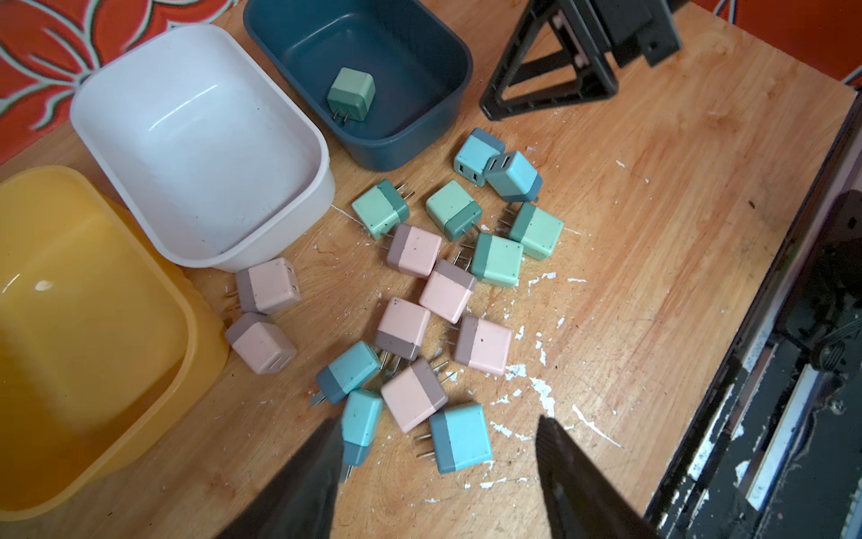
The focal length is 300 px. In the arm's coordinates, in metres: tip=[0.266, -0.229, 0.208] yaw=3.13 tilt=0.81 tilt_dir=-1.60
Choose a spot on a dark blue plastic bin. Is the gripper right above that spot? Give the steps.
Dark blue plastic bin: at (387, 38)
Going straight down, the gripper lands at: (432, 397)
Offset right in the picture ≈ -0.059 m
Offset up in the picture ≈ 0.403 m
Picture right, in the arm's axes = (cos(yaw), sin(yaw)) = (cos(3.13), sin(3.13)) = (-1.000, 0.012)
Picture up, in the arm's axes = (-sin(yaw), cos(yaw)) = (-0.012, -1.000)
Move = offset right × picture right + offset up × picture up = -0.059 × (-1.000, 0.012) + 0.403 × (-0.012, -1.000) = (0.054, -0.404) m
Target = tip + move = (0.266, -0.229) + (0.054, -0.404) = (0.320, -0.633) m
Length of the move = √(0.054² + (-0.404)²) = 0.408 m
Lined up (within 0.02 m)? 0.408 ≥ 0.02, so no
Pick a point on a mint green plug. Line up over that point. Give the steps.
Mint green plug: at (537, 229)
Going straight down, the gripper lands at: (432, 397)
Offset right in the picture ≈ 0.102 m
Offset up in the picture ≈ 0.142 m
Picture right, in the arm's axes = (cos(yaw), sin(yaw)) = (cos(3.13), sin(3.13)) = (-1.000, 0.012)
Picture up, in the arm's axes = (-sin(yaw), cos(yaw)) = (-0.012, -1.000)
Move = offset right × picture right + offset up × picture up = 0.102 × (-1.000, 0.012) + 0.142 × (-0.012, -1.000) = (-0.104, -0.141) m
Target = tip + move = (0.266, -0.229) + (-0.104, -0.141) = (0.162, -0.370) m
Length of the move = √((-0.104)² + (-0.141)²) = 0.175 m
Lined up to begin with (within 0.02 m)? 0.175 ≥ 0.02, so no
